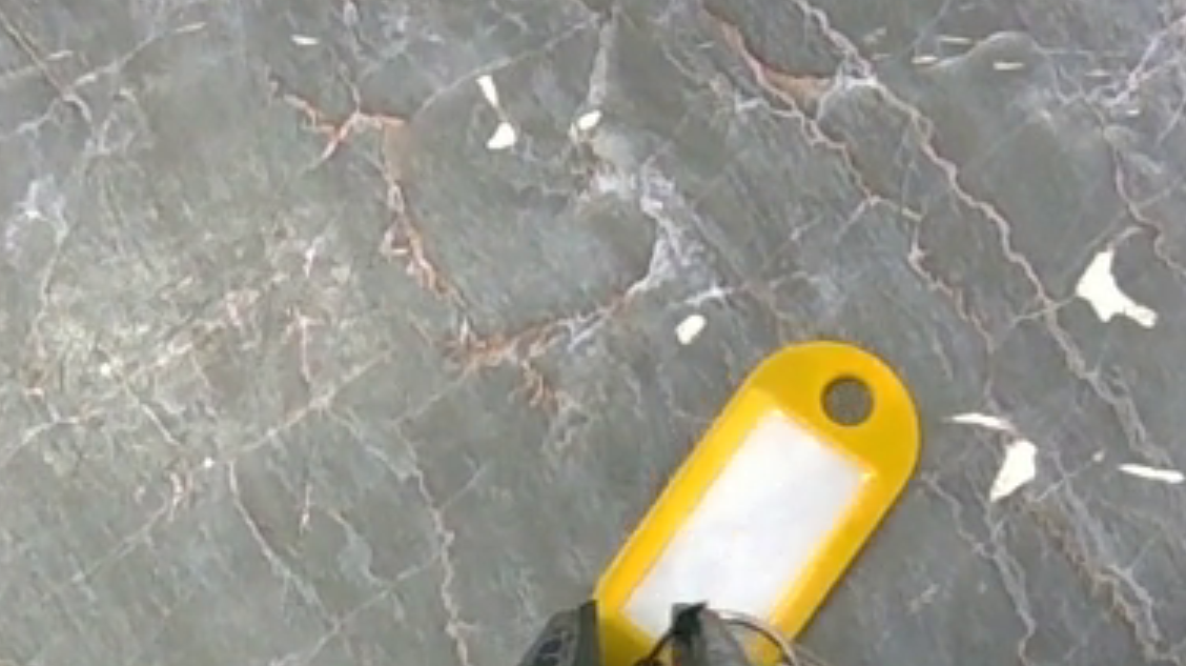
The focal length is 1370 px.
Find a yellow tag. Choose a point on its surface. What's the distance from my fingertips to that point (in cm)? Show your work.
Where the fingertips would meet: at (634, 638), depth ≈ 15.0 cm
Yellow tag: at (780, 493), depth ≈ 15.6 cm
Forward = object depth − fingertip depth = 15.6 − 15.0 = 0.6 cm
Right of the fingertips ≈ 1.7 cm
Down from the fingertips ≈ -1.6 cm
Total distance = √(forward² + right² + down²) = √(0.6² + 1.7² + (-1.6)²) = 2.4 cm
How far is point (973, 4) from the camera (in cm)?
16.7
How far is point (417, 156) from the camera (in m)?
0.159
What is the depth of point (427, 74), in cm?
15.9
